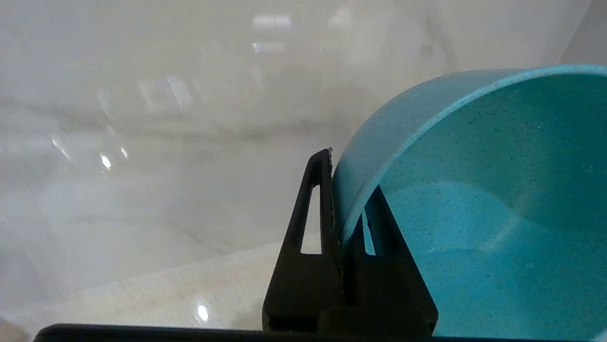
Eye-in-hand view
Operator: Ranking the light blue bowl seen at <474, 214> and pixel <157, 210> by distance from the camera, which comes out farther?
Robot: pixel <157, 210>
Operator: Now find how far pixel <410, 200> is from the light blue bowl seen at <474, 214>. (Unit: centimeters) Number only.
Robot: 3.6
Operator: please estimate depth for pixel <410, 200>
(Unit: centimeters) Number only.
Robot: 16.0
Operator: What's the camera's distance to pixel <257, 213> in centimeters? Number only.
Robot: 47.8
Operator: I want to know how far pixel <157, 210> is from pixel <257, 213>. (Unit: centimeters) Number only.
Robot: 14.3
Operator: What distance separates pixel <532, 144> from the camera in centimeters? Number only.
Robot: 14.0
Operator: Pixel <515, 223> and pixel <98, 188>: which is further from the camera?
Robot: pixel <98, 188>
